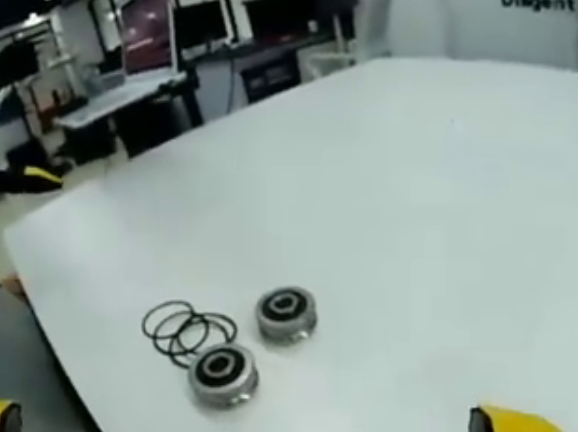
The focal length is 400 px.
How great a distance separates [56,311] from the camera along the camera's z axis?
31.9cm

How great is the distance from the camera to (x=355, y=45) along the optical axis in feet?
7.517

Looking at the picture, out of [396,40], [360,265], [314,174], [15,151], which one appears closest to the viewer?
[360,265]

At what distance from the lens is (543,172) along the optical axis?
0.392m

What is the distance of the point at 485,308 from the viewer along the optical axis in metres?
0.247

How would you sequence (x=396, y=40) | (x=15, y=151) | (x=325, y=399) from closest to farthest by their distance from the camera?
(x=325, y=399)
(x=396, y=40)
(x=15, y=151)

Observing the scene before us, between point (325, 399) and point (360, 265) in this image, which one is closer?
point (325, 399)

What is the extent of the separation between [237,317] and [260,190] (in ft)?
0.695

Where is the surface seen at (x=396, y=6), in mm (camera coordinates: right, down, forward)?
(645, -1196, 1989)

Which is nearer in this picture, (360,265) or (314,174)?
(360,265)

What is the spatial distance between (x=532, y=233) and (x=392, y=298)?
6.01 inches

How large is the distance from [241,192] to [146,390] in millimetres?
284

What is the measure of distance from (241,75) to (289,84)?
0.338m

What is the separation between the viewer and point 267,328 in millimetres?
248

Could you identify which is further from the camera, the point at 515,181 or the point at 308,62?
the point at 308,62

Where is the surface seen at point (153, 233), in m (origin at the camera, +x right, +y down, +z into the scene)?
(-0.150, 0.020, 0.420)

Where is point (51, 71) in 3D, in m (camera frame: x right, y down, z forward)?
(-2.528, -1.581, 3.493)

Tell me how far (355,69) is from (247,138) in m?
0.554

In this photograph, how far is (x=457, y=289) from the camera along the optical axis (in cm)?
27.0

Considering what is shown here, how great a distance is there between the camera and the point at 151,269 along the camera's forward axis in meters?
0.361

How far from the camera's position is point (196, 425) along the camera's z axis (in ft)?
0.672

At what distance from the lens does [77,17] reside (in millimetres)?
4472

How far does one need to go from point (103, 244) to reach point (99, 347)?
0.577 ft
